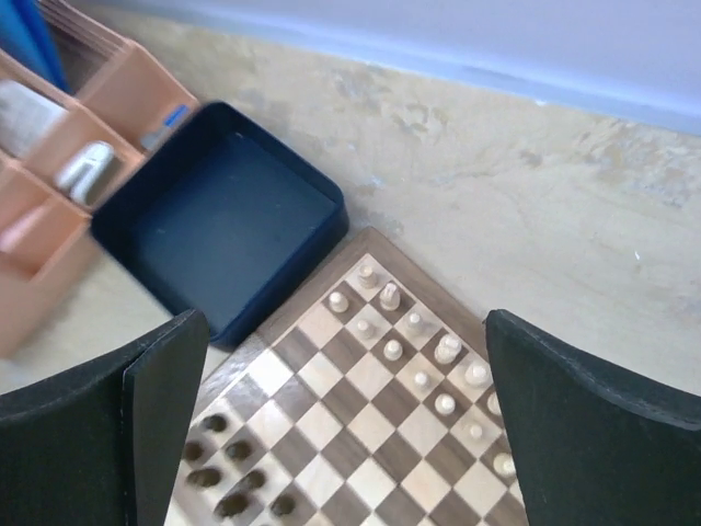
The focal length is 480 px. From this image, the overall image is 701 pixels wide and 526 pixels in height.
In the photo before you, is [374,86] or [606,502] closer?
[606,502]

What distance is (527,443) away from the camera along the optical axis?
0.378 ft

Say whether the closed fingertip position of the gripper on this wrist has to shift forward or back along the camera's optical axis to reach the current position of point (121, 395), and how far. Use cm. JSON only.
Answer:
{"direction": "back", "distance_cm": 5.7}

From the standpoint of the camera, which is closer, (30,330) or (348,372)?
(348,372)

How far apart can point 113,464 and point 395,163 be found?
439mm

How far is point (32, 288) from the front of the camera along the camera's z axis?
0.45 metres

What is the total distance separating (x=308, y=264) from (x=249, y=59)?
28.0cm

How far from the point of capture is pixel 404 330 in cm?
41.4

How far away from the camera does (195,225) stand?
0.49m

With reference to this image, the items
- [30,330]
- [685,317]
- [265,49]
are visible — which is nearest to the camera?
[685,317]

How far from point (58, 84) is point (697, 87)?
0.66 metres

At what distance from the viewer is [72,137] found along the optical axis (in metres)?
0.47

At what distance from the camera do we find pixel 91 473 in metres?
0.08

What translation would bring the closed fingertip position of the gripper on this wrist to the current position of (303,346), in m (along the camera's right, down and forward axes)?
(-0.039, 0.056, 0.268)

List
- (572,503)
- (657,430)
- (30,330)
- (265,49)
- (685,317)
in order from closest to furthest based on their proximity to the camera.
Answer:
1. (657,430)
2. (572,503)
3. (685,317)
4. (30,330)
5. (265,49)

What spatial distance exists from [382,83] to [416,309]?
26.5cm

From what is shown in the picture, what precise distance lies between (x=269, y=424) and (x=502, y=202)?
0.989 feet

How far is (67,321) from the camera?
0.48 meters

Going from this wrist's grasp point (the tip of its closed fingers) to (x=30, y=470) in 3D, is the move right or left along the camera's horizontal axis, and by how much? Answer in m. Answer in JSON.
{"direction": "left", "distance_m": 0.044}

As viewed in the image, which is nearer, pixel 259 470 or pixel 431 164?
pixel 259 470

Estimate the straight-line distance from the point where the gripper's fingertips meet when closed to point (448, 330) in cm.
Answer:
27.7

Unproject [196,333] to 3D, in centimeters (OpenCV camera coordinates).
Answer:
(-4.5, 2.1, 13.8)

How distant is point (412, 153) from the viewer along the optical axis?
1.632 feet

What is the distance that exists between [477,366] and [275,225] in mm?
238

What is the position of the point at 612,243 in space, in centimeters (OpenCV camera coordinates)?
(24.6, -1.8, 44.5)

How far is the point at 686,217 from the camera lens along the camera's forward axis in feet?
1.46

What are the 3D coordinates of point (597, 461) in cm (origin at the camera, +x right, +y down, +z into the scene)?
(4.3, 3.5, 8.2)
